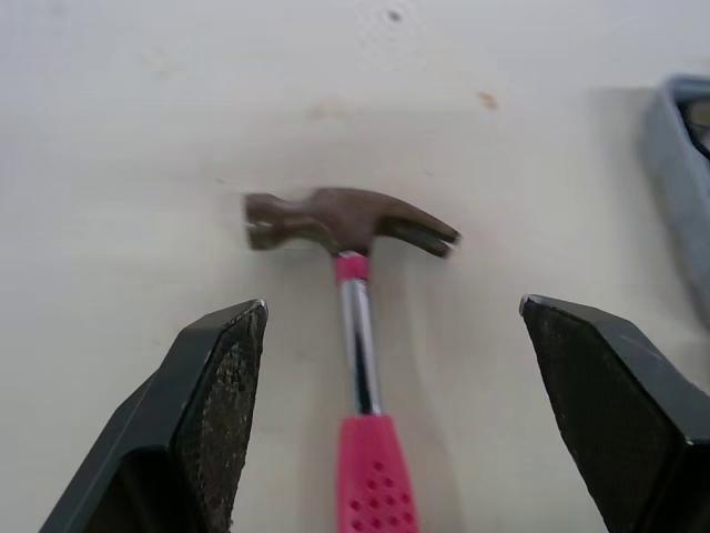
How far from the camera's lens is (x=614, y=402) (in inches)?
2.70

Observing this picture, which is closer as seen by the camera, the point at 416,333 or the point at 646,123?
the point at 416,333

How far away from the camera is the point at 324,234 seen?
0.147 meters

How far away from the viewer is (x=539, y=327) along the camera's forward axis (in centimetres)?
9.6

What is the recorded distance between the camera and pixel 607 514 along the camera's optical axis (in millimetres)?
71

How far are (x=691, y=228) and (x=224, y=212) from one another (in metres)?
0.171

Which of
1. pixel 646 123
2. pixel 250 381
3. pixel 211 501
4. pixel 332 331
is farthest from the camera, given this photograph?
pixel 646 123

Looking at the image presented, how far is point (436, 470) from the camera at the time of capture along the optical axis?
128mm

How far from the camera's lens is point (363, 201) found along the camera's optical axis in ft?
0.496

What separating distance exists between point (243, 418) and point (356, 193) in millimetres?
92

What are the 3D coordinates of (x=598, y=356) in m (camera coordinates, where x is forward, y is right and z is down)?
(0.073, 0.040, 0.015)

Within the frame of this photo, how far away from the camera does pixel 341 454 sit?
0.122 meters

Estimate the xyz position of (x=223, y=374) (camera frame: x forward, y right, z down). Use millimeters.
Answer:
(73, -23, 18)

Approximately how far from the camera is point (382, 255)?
0.159 meters

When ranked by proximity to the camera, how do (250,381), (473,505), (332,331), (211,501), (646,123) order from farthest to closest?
(646,123), (332,331), (473,505), (250,381), (211,501)

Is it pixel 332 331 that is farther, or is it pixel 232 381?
pixel 332 331

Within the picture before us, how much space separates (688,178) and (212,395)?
182mm

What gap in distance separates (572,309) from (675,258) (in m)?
0.108

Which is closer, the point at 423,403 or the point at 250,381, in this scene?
the point at 250,381

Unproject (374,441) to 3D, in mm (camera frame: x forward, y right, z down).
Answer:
(121, 4, 48)

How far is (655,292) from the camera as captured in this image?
0.155 meters
